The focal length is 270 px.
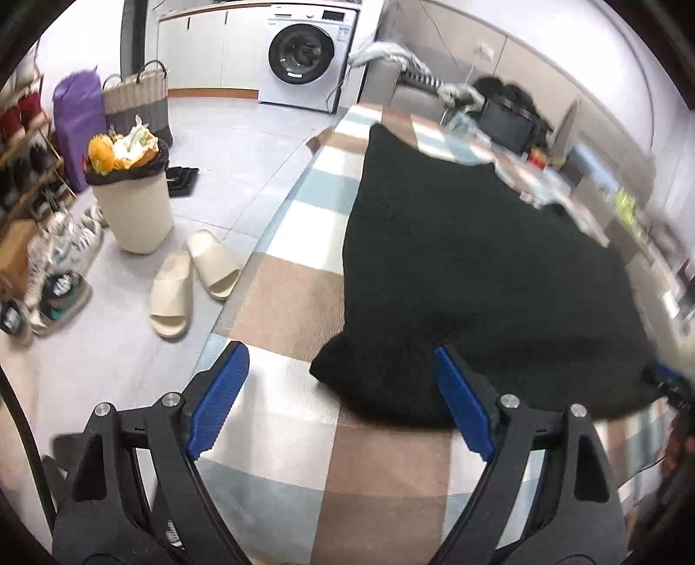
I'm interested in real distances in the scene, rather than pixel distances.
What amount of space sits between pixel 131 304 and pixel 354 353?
0.886 meters

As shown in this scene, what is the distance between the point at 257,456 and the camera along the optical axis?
0.100 metres

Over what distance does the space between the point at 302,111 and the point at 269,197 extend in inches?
55.69

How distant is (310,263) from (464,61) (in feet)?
9.192

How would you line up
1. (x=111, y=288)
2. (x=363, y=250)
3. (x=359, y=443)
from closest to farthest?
(x=359, y=443), (x=363, y=250), (x=111, y=288)

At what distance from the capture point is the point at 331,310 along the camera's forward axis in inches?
6.31

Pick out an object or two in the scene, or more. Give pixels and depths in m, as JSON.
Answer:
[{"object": "full waste bin", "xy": [130, 191], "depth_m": 0.593}]

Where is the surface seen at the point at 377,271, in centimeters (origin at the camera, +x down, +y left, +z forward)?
(-0.3, -2.4, 17.1)

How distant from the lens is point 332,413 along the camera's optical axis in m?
0.121

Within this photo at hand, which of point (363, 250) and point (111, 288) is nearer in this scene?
point (363, 250)

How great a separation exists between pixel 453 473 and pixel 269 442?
0.323ft

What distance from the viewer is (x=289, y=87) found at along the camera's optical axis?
6.260 ft

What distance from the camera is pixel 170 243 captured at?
0.873 m

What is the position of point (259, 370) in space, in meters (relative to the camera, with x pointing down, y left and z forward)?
(0.048, 0.041, 0.128)

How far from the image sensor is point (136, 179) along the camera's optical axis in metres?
0.569

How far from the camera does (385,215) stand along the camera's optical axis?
0.692 ft

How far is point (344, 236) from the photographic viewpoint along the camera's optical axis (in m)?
0.205
